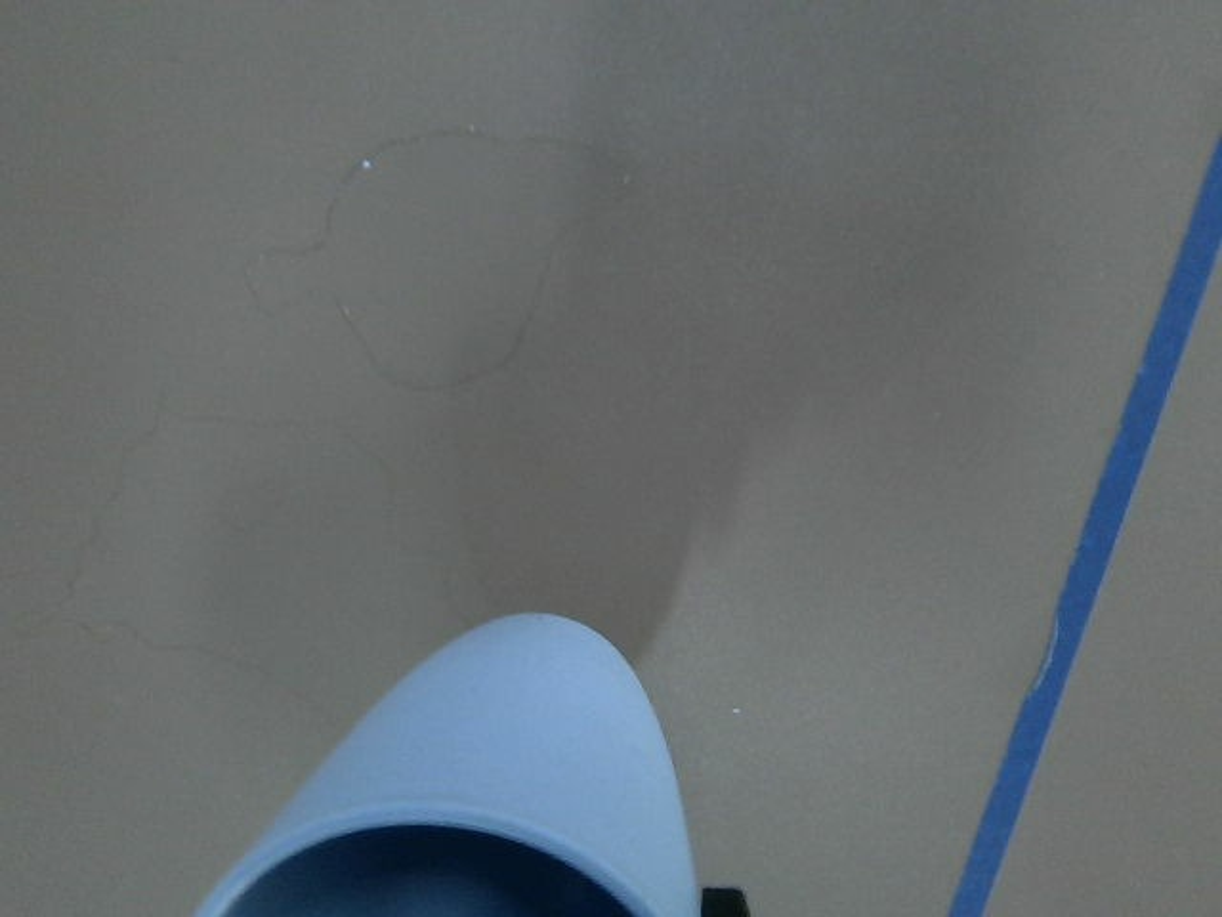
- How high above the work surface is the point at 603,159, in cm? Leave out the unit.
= 0.0
